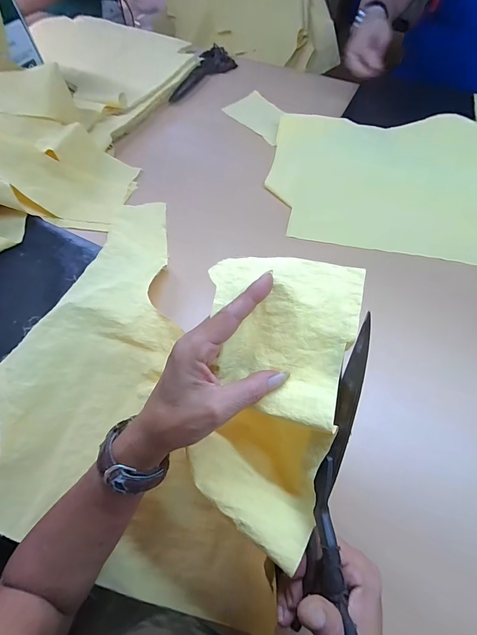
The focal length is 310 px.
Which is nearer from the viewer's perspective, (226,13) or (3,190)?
(3,190)

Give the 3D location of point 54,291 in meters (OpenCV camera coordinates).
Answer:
(-0.251, -0.036, 0.431)

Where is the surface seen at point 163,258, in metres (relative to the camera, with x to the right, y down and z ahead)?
(-0.111, -0.088, 0.469)

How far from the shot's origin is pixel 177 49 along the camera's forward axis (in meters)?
0.747

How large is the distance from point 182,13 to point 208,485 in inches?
56.07

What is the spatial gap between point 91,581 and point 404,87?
3.309 ft

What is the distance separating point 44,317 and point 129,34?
28.73 inches

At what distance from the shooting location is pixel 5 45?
0.558 meters

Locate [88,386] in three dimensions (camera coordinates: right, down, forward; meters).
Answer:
(-0.183, 0.084, 0.383)

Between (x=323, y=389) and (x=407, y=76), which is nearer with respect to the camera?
(x=323, y=389)

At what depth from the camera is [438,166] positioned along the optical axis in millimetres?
512

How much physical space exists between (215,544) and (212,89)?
0.823 m

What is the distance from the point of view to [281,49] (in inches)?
38.70

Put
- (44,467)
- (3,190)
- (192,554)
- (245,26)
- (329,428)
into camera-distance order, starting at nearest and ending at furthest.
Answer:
(329,428), (192,554), (44,467), (3,190), (245,26)

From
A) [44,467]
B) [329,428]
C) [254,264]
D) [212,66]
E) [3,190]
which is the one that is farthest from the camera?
[212,66]

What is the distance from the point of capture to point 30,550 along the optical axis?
0.772ft

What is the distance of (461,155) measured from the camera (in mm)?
497

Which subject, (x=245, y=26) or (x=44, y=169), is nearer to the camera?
(x=44, y=169)

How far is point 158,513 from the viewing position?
333mm

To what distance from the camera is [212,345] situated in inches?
8.05

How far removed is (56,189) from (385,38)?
613mm

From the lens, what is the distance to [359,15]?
601 mm

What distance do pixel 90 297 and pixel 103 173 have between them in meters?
0.273
